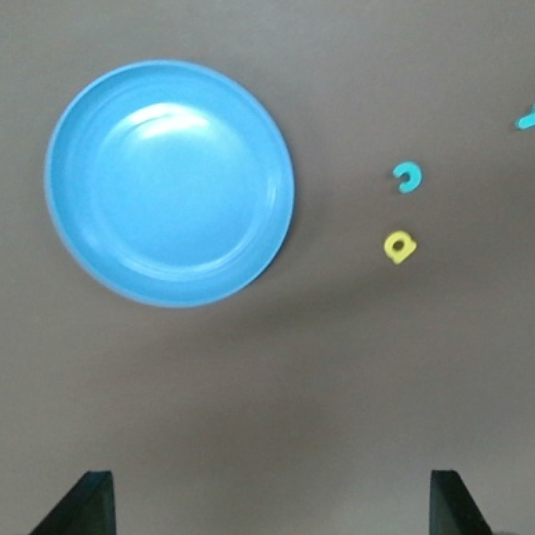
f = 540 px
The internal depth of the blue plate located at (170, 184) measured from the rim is 0.02 meters.
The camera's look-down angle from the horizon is 74 degrees.
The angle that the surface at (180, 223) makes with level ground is 1 degree.
